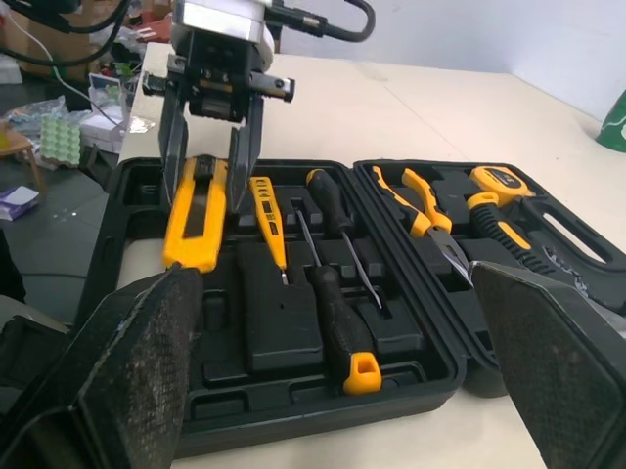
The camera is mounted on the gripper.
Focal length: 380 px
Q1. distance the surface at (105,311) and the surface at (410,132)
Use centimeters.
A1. 47 centimeters

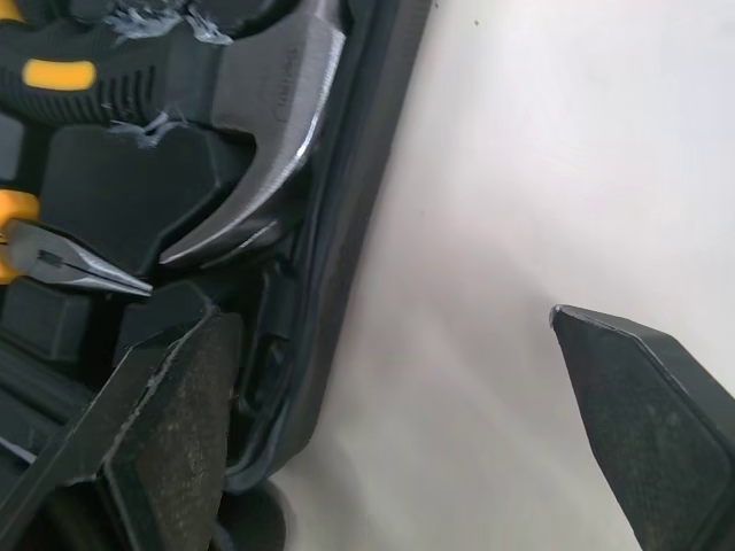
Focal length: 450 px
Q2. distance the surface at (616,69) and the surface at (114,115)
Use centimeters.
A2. 13 centimeters

